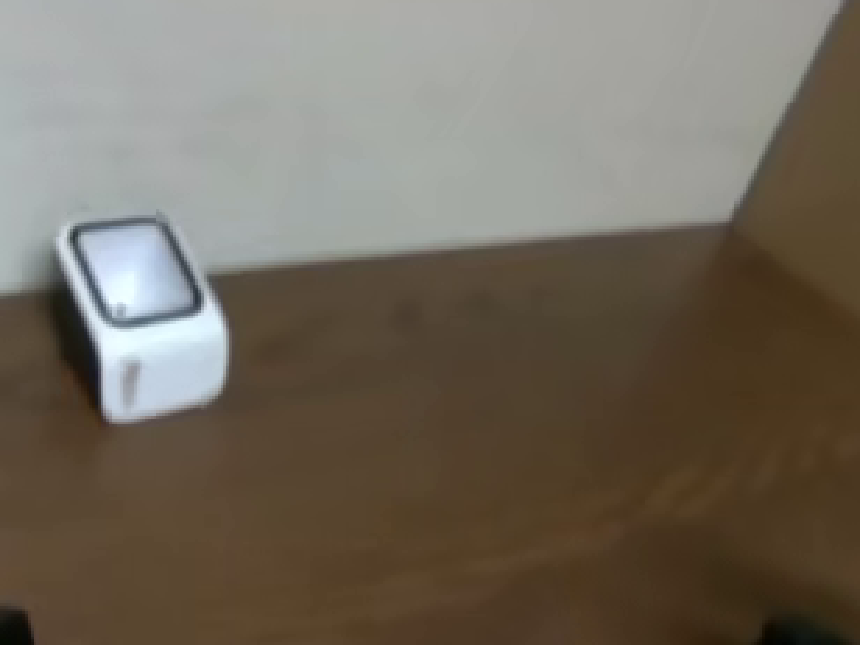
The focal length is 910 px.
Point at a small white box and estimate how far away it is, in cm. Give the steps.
Position in the image: (141, 294)
Edges: (121, 218), (175, 412)
Size in pixels = √((175 - 121)² + (412 - 218)²) = 201 px
True size ≈ 13.3 cm
Depth = focal length · true size / size in pixels = 910 · 13.3 / 201 = 60.2 cm
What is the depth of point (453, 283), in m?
0.83
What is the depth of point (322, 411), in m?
0.65
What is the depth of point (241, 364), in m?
0.66
